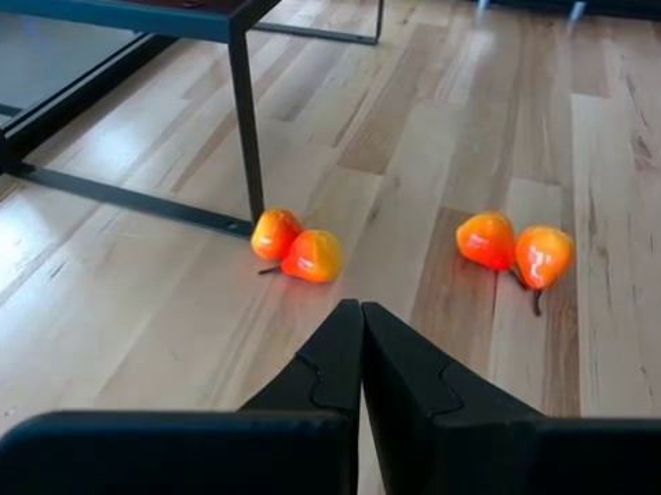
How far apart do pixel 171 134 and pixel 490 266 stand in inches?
10.65

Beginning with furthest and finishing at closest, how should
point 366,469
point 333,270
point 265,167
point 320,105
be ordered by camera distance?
point 320,105 > point 265,167 > point 333,270 > point 366,469

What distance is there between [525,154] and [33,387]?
35.7cm

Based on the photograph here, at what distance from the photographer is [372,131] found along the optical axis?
370 millimetres

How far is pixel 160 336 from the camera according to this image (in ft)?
0.78

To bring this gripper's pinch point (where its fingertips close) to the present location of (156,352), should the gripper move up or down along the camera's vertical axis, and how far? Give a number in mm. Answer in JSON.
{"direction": "down", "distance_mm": 36}

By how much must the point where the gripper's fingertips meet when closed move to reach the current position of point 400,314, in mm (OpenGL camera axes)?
(31, -17, -140)

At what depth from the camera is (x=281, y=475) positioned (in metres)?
0.04

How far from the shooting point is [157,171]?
1.093ft

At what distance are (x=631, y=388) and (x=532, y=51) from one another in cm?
37.7

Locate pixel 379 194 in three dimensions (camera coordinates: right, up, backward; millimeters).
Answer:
(34, 38, -318)

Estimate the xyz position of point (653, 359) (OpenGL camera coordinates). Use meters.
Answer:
(0.166, -0.058, -0.232)

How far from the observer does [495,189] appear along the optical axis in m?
0.32

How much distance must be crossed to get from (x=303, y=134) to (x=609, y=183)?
0.763 ft

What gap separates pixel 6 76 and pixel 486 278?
8.503 ft

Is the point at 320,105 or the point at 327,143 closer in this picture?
the point at 327,143

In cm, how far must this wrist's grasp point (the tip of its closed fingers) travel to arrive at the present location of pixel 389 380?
3.5

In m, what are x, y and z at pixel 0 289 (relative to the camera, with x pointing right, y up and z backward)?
(-0.196, -0.025, -0.257)

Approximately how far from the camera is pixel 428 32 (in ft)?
1.65

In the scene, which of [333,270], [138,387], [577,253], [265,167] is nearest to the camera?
[138,387]

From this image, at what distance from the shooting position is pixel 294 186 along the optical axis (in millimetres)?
323

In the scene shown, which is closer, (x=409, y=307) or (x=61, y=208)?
(x=409, y=307)

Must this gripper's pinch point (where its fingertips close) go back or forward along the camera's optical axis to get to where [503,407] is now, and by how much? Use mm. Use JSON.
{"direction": "back", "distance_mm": 50}

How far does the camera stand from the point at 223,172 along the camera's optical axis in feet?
1.09

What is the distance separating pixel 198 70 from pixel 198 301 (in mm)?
287

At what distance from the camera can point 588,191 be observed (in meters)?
0.32
